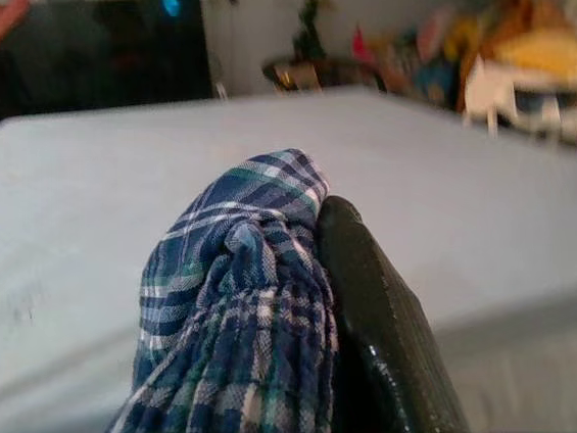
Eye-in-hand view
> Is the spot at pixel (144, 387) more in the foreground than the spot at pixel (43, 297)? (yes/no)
yes
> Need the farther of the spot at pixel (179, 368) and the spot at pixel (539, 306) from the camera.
spot at pixel (539, 306)
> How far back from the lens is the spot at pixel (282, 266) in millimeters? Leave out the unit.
71
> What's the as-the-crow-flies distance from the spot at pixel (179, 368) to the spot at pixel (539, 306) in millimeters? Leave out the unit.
261
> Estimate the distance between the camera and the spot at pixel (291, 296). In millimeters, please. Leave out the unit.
67
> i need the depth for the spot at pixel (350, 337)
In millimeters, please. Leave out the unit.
64
